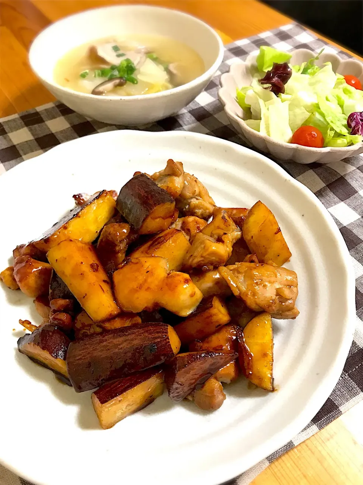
the bowl rim seen at [137, 96] depth beyond the sweet potato piece seen at [119, 354] = 0.135 m
the cherry tomato seen at [308, 137] depth beyond the chicken piece seen at [263, 287] = 0.142 m
the surface at [184, 197] depth beyond the surface at [253, 337] = 0.062 m
the surface at [79, 167] depth beyond the surface at [53, 289] = 0.085 m
distance the sweet potato piece seen at [119, 354] to the bowl rim seen at [137, 96] = 0.221 m
3D dist the chicken piece seen at [263, 287] to the cherry tomato seen at [308, 137] = 0.191 m
range the surface at [79, 167] to the surface at [253, 337] = 0.195 m
